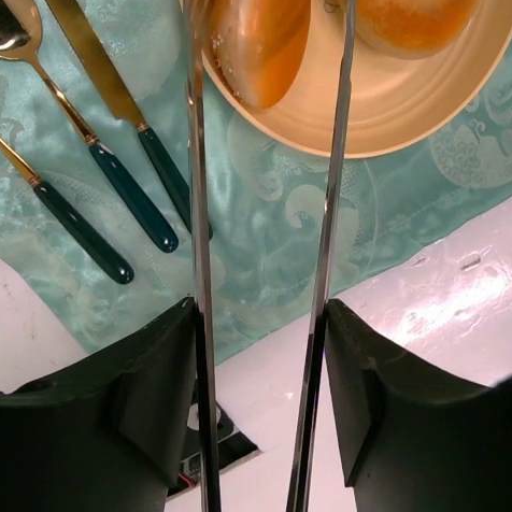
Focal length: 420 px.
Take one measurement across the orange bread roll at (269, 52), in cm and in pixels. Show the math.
Actual size ≈ 5.0 cm
Endpoints: (211, 52), (303, 52)
Size in the image = 303 - 211 = 92 px
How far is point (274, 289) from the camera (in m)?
0.308
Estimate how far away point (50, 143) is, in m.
0.250
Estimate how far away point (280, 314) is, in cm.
31.7
